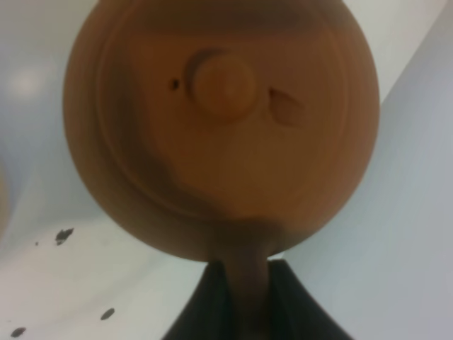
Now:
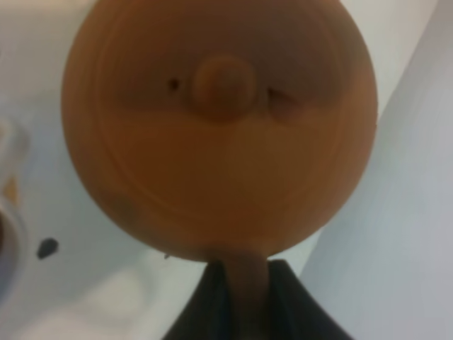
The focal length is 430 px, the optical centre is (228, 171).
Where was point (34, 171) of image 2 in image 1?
out of view
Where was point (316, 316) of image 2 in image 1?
on the gripper
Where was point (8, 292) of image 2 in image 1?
out of view
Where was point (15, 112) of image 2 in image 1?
out of view
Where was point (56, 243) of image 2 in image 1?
out of view
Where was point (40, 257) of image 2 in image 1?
out of view
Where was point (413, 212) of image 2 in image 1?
out of view
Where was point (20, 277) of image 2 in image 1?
out of view
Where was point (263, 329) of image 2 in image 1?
on the gripper
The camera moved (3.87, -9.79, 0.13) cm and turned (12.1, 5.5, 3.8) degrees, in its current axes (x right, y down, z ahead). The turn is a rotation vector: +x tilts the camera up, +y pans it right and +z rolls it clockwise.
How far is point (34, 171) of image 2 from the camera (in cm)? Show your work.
Same point in image 1: out of view, so can't triangulate
Depth: about 17.4 cm
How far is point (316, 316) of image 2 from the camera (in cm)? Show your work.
Same point in image 1: it moves with the camera, so can't triangulate
Depth: about 8.1 cm
